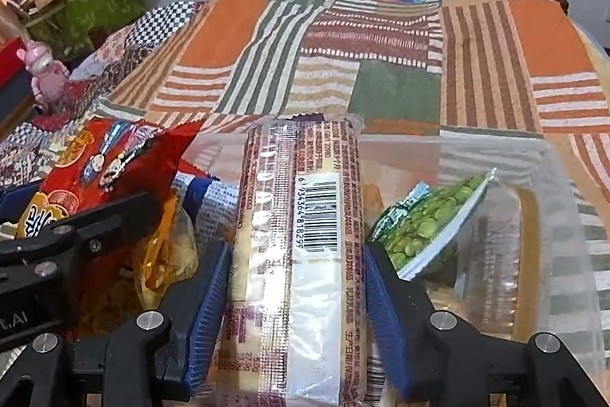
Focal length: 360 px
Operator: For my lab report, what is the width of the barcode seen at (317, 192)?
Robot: 0.014 meters.
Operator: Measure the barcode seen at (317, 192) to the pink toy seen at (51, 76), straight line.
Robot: 1.061 meters.
